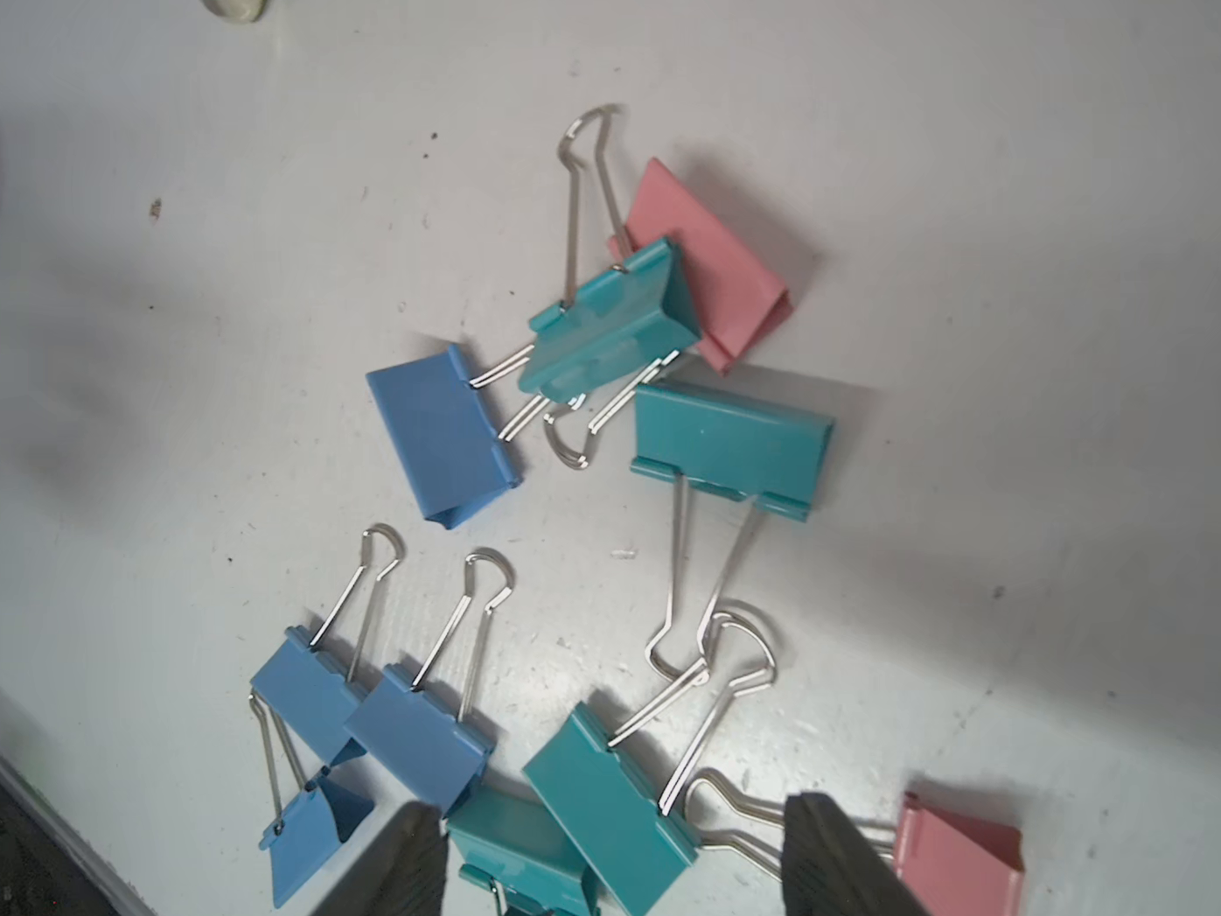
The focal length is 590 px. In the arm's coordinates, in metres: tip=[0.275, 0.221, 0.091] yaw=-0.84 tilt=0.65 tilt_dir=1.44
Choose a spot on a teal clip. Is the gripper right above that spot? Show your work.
Teal clip: at (609, 808)
Where the gripper would land: (701, 685)
Offset right in the picture ≈ -0.023 m
Offset up in the picture ≈ -0.033 m
Picture right, in the arm's axes = (cos(yaw), sin(yaw)) = (cos(-0.84), sin(-0.84)) = (0.667, -0.745)
Picture up, in the arm's axes = (-sin(yaw), cos(yaw)) = (0.745, 0.667)
Move = offset right × picture right + offset up × picture up = -0.023 × (0.667, -0.745) + (-0.033) × (0.745, 0.667) = (-0.040, -0.005) m
Target = tip + move = (0.275, 0.221) + (-0.040, -0.005) = (0.235, 0.216) m
Distance to move = √((-0.040)² + (-0.005)²) = 0.040 m
Lined up (within 0.02 m)? 0.040 ≥ 0.02, so no
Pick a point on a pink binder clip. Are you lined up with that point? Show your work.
Pink binder clip: at (720, 252)
Where the gripper would land: (701, 685)
Offset right in the picture ≈ 0.008 m
Offset up in the picture ≈ 0.104 m
Picture right, in the arm's axes = (cos(yaw), sin(yaw)) = (cos(-0.84), sin(-0.84)) = (0.667, -0.745)
Picture up, in the arm's axes = (-sin(yaw), cos(yaw)) = (0.745, 0.667)
Move = offset right × picture right + offset up × picture up = 0.008 × (0.667, -0.745) + 0.104 × (0.745, 0.667) = (0.083, 0.063) m
Target = tip + move = (0.275, 0.221) + (0.083, 0.063) = (0.358, 0.284) m
Distance to move = √(0.083² + 0.063²) = 0.104 m
Lined up (within 0.02 m)? 0.104 ≥ 0.02, so no
